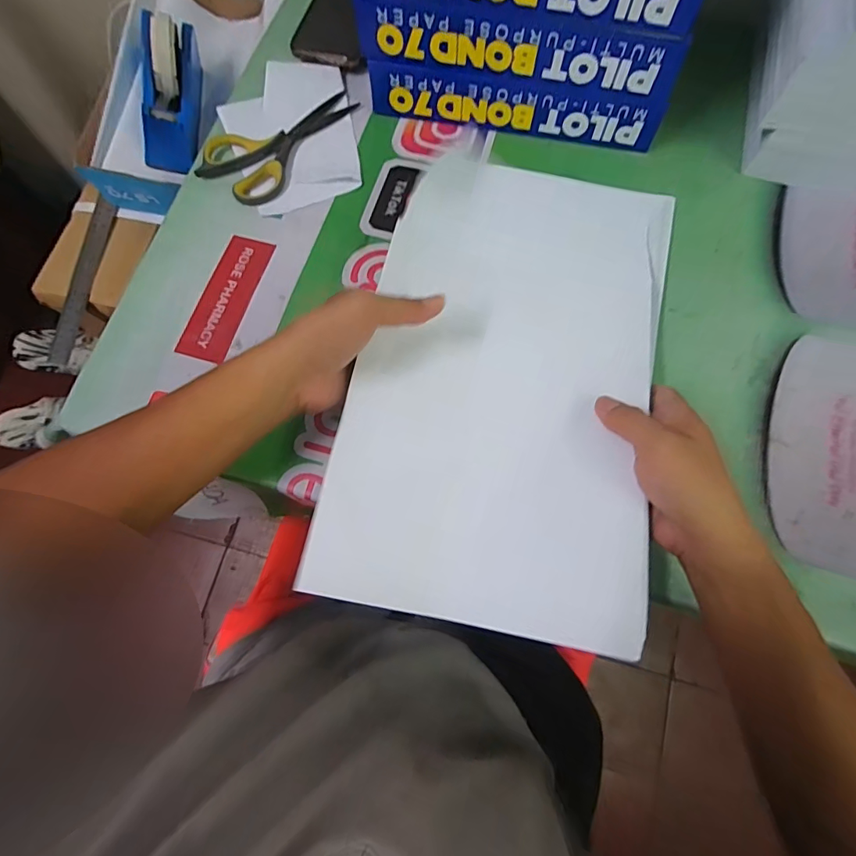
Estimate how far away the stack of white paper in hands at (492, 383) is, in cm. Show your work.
Opposite edges: (566, 177), (470, 627)
Actual size across the line of sight ≈ 34.0 cm
Size in pixels = √((566 − 470)² + (627 − 177)²) = 460 px
Focal length ≈ 460 px
Depth = focal length × actual size ÷ size in pixels = 460 × 34.0 ÷ 460 = 34.0 cm
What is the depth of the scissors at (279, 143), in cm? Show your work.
Opposite edges: (195, 169), (358, 108)
Actual size across the line of sight ≈ 17.1 cm
Size in pixels = √((358 − 195)² + (169 − 108)²) = 174 px
Depth = focal length × actual size ÷ size in pixels = 460 × 17.1 ÷ 174 = 45.2 cm
